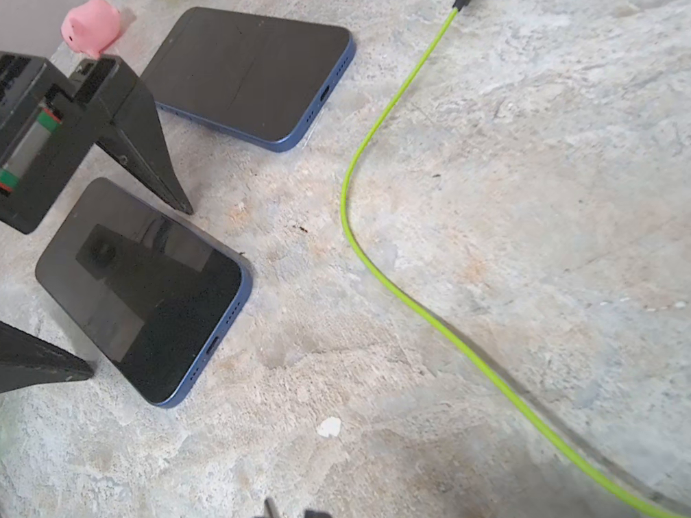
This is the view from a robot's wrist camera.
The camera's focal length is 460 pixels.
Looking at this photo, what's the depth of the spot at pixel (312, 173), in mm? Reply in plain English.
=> Measured from the camera, the spot at pixel (312, 173) is 223 mm away.
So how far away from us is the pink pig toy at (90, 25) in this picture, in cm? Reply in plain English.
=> The pink pig toy at (90, 25) has a depth from the camera of 34.5 cm.
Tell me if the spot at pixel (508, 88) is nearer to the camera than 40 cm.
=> Yes.
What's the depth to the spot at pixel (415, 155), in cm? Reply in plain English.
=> From the lens, the spot at pixel (415, 155) is about 20.5 cm away.
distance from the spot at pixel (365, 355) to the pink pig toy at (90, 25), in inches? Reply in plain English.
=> The 3D distance between the spot at pixel (365, 355) and the pink pig toy at (90, 25) comes to 13.3 in.
